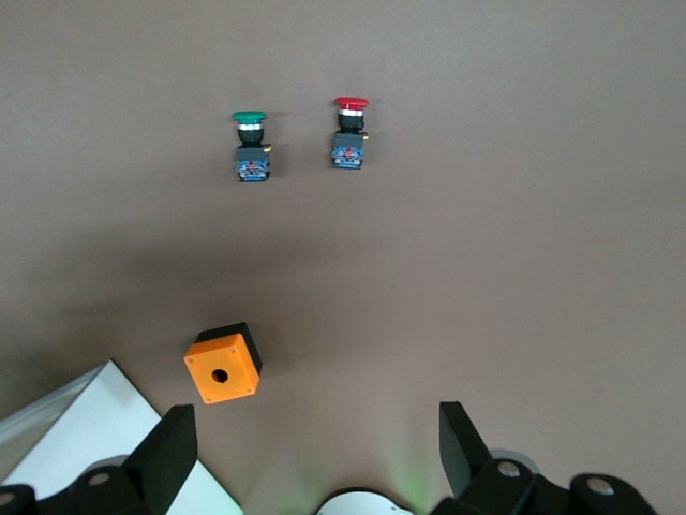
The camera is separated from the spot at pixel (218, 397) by 555 mm.
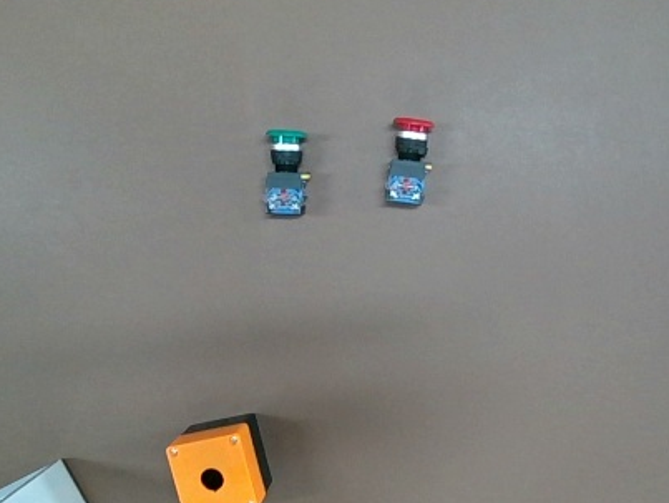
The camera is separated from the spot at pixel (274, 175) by 608 mm.
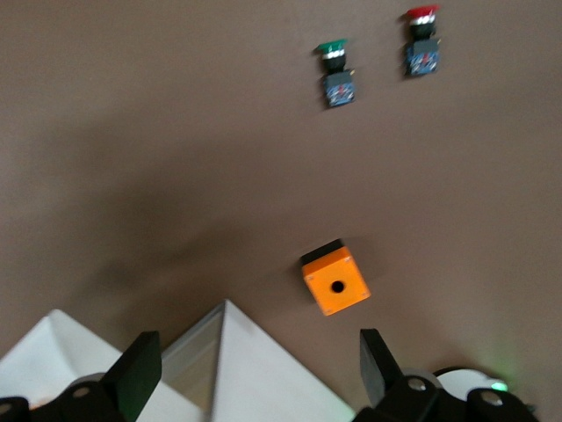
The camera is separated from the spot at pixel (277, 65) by 448 mm.
